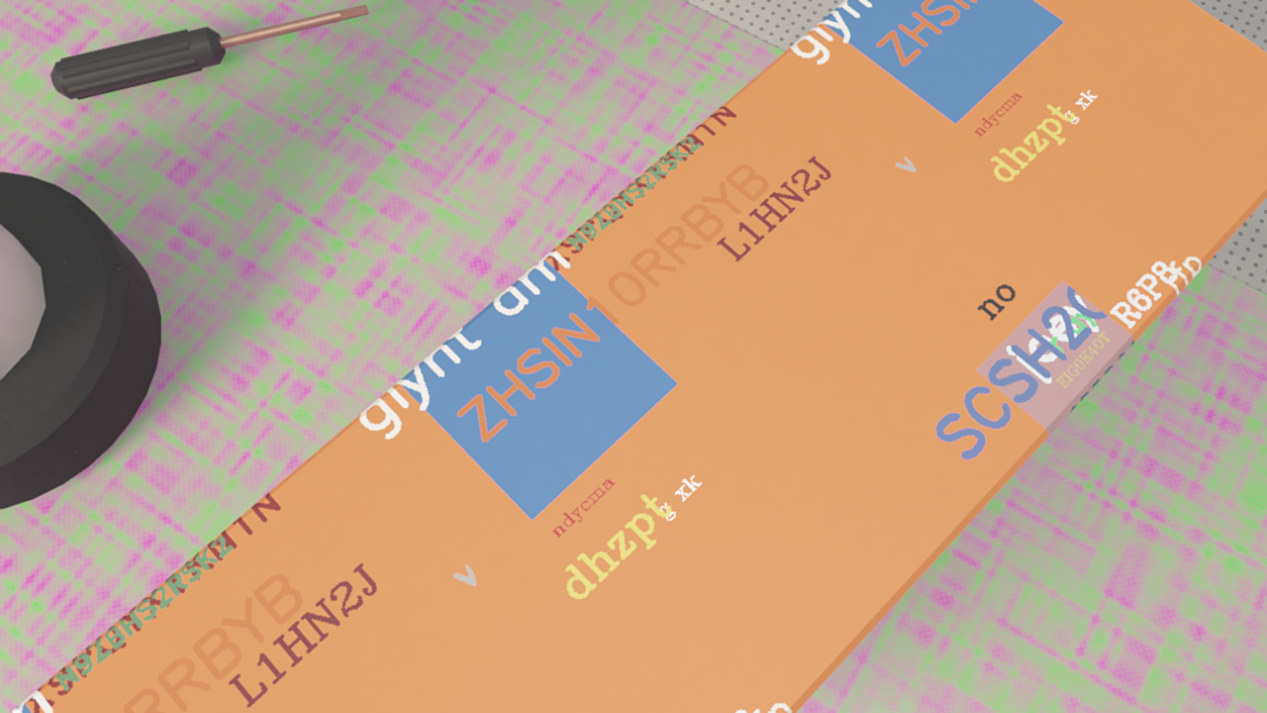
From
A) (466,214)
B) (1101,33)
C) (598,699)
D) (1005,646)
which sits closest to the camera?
(598,699)

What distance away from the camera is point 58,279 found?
327 mm

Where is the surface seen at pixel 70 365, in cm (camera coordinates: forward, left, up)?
(31.6, 16.4, -0.3)

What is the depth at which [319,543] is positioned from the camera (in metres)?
0.119

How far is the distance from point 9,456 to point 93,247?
67mm

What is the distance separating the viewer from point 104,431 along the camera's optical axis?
0.332 meters

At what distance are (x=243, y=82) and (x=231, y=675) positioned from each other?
32.8cm

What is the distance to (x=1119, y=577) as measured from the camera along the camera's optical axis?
324mm

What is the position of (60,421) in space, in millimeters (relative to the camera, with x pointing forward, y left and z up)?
(313, 166, -19)

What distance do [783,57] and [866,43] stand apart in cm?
1.1

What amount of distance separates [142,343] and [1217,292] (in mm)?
349

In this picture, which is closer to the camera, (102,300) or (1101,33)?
(1101,33)

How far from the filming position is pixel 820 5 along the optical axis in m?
1.320

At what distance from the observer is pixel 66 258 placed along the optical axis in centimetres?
32.9

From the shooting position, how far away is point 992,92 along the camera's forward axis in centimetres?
14.1

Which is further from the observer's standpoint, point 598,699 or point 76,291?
point 76,291

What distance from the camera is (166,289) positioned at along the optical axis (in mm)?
364
